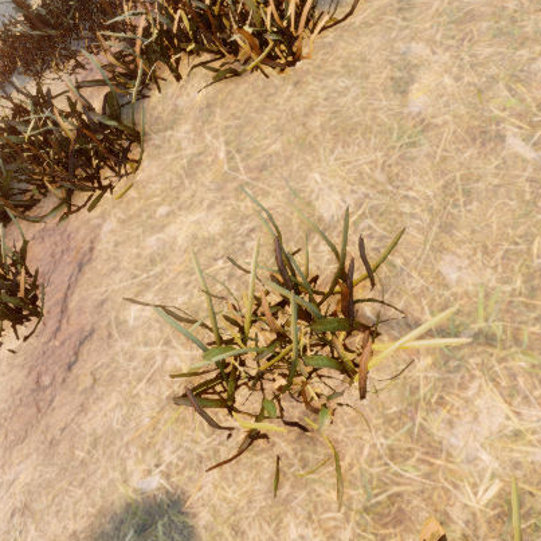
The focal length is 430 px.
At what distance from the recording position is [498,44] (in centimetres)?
454

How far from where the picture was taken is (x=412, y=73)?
4.78 m

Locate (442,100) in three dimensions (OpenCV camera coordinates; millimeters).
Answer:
(1786, -1790, 4510)

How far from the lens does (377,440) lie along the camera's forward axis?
3.37m

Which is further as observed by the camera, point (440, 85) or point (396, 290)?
point (440, 85)

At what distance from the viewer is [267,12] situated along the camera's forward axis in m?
5.08

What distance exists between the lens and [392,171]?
438 cm

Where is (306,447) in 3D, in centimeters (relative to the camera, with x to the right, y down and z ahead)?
(28, 140, 350)

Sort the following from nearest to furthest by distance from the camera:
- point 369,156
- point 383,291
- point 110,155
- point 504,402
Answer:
point 504,402
point 383,291
point 369,156
point 110,155

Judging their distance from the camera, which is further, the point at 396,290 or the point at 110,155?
the point at 110,155

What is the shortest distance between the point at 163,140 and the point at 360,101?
268cm

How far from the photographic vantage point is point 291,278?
143 inches

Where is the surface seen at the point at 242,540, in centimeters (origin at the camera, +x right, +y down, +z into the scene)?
(-22, 202, 332)

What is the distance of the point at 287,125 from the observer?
16.8 ft

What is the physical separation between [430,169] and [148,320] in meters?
3.28

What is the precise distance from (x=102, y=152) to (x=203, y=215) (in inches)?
65.7

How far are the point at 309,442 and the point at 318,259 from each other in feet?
5.46

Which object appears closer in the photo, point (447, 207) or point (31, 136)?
point (447, 207)

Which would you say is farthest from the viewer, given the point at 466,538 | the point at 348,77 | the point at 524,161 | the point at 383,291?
the point at 348,77

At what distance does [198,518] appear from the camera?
11.4ft

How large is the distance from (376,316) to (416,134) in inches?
78.5

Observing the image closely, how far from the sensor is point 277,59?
5.61 m

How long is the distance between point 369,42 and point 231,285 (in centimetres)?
342
